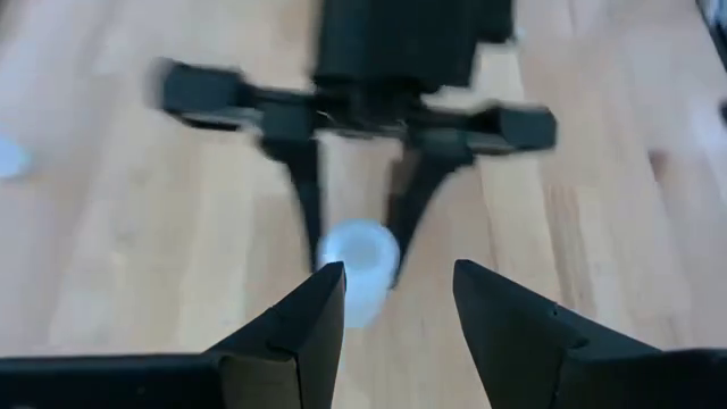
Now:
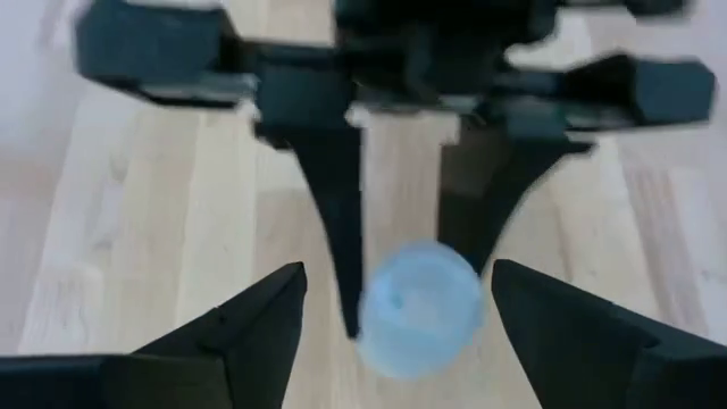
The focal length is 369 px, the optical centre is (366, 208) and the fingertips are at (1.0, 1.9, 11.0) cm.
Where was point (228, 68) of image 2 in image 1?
[240, 105]
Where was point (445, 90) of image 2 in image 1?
[379, 121]
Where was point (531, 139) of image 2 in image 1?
[437, 154]
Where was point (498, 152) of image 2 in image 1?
[418, 164]
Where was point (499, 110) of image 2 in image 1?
[419, 136]
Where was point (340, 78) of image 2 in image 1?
[308, 110]
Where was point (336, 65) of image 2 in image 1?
[306, 102]
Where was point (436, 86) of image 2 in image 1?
[370, 119]
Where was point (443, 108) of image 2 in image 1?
[386, 134]
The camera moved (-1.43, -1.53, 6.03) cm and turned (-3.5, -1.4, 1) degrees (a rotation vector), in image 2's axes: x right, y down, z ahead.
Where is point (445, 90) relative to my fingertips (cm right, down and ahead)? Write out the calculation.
In image 1: (379, 121)
Lens distortion: small
With the camera's turn undone = (379, 121) rotated by (3.5, 1.4, -1) degrees = (387, 96)
Parallax in x = 387 - 445 = -58 px
Pixels from centre = 387 - 366 = 21 px
Depth = (focal length · move right - pixels from centre · move ahead) / parallax = (369 · (-1.43) - 21 · 6.03) / (-58) = (-527.67 - 126.63) / (-58) = -654.3 / (-58) = 11.3 cm
Right of the camera = (x - centre x) · depth / focal length = (445 - 366) · 11.3 / 369 = 2.4 cm
Down from the camera = (y - centre y) · depth / focal length = (90 - 208) · 11.3 / 369 = -3.6 cm
From the fingertips = (right, down, depth) - fingertips = (2.4, -3.6, 11.3) - (1.0, 1.9, 11.0) = (1.4, -5.5, 0.3) cm
If I closed now, would that point be between the fingertips? no
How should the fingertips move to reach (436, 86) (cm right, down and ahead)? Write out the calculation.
In image 1: (370, 119)
Lens distortion: small
With the camera's turn undone = (370, 119) rotated by (3.5, 1.4, -1) degrees = (377, 95)
Parallax in x = 377 - 436 = -59 px
Pixels from centre = 377 - 366 = 11 px
Depth = (focal length · move right - pixels from centre · move ahead) / parallax = (369 · (-1.43) - 11 · 6.03) / (-59) = (-527.67 - 66.33) / (-59) = -594 / (-59) = 10.1 cm
Right of the camera = (x - centre x) · depth / focal length = (436 - 366) · 10.1 / 369 = 1.9 cm
Down from the camera = (y - centre y) · depth / focal length = (86 - 208) · 10.1 / 369 = -3.3 cm
From the fingertips = (right, down, depth) - fingertips = (1.9, -3.3, 10.1) - (1.0, 1.9, 11.0) = (0.9, -5.2, -0.9) cm
If I closed now, would that point be between the fingertips? no
